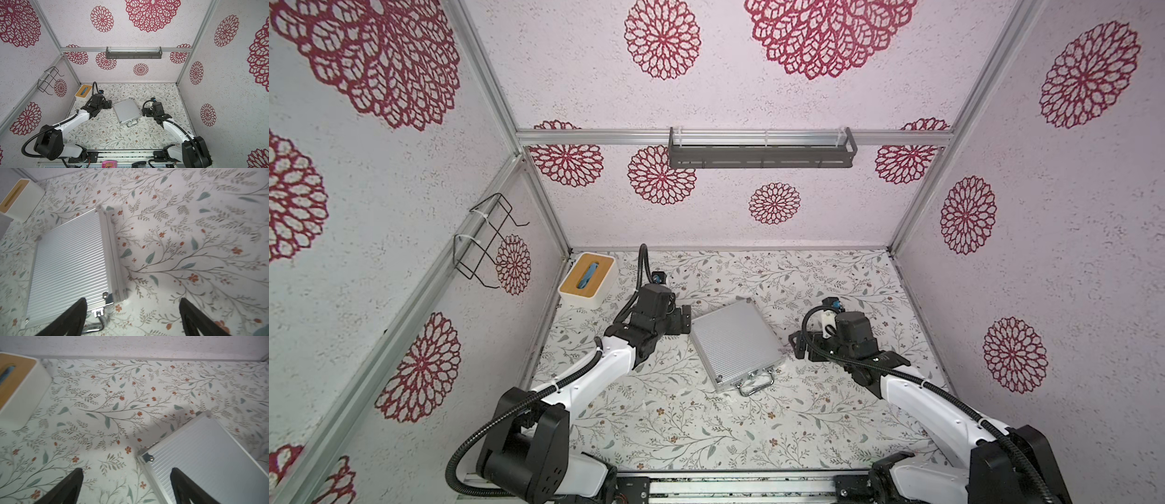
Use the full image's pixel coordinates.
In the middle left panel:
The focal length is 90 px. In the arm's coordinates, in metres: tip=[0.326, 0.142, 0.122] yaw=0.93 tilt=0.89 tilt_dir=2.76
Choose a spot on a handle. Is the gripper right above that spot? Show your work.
Handle: pixel (94, 326)
Where the gripper would land: (149, 298)
Offset right in the picture: about -0.122 m
Offset up in the picture: about -0.056 m
Picture right, in the arm's axes = (cos(yaw), sin(yaw)) = (cos(0.93), sin(0.93)) = (0.598, 0.802)
Picture up, in the arm's axes = (-sin(yaw), cos(yaw)) = (-0.802, 0.598)
Move = offset right * picture right + offset up * picture up = -0.122 * (0.598, 0.802) + (-0.056) * (-0.802, 0.598) = (-0.028, -0.131) m
Target = tip + move = (0.326, 0.142) + (-0.028, -0.131) = (0.298, 0.011) m
Length of the move = sqrt((-0.028)^2 + (-0.131)^2) = 0.134 m
Lined up (within 0.02 m)? 0.134 >= 0.02, so no
